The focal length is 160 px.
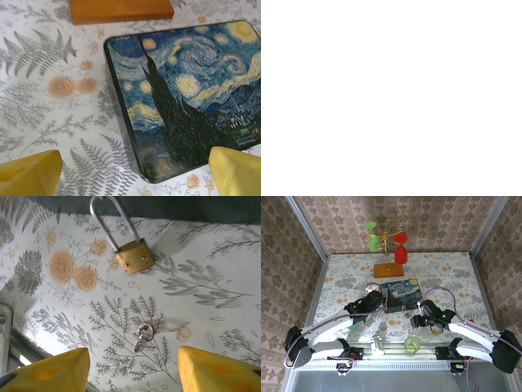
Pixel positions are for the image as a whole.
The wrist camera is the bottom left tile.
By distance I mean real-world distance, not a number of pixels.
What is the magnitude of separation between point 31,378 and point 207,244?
0.15 m

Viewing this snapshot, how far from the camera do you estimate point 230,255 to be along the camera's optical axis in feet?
0.43

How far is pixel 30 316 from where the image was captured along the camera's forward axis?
0.22 meters

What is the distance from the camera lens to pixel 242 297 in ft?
0.42

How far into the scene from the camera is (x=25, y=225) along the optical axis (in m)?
0.22

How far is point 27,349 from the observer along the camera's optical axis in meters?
0.22

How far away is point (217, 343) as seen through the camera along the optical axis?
5.34 inches

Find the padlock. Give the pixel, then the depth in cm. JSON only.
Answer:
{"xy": [134, 256], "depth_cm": 13.9}

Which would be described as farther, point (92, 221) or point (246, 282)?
point (92, 221)

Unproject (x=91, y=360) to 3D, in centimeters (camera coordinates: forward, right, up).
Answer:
(18.3, -4.6, -7.7)

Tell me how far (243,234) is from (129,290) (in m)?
0.11

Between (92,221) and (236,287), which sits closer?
(236,287)

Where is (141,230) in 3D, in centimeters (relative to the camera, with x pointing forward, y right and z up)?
(15.9, 1.0, 6.4)

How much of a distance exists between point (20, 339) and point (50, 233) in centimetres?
15.7

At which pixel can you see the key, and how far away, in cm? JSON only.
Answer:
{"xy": [143, 334], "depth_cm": 16.0}

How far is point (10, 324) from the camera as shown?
0.758 feet

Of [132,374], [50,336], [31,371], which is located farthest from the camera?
[50,336]

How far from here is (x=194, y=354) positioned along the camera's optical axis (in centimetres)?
7.7

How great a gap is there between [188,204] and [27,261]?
0.21 metres
